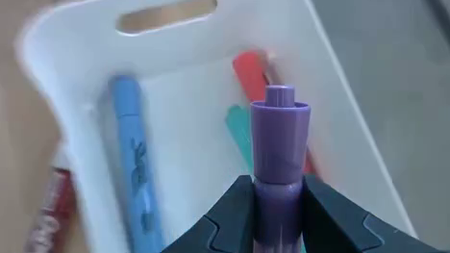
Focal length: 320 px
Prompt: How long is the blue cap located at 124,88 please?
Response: 1.0 in.

